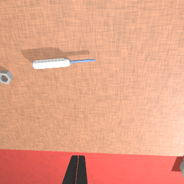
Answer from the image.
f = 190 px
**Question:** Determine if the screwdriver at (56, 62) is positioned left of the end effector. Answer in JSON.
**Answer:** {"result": true}

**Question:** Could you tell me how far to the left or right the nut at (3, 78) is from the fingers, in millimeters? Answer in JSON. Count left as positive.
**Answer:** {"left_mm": 189}

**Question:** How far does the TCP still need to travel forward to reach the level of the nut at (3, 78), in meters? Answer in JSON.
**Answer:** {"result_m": 0.282}

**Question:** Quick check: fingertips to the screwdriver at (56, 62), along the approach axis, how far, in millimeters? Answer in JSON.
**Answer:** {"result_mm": 258}

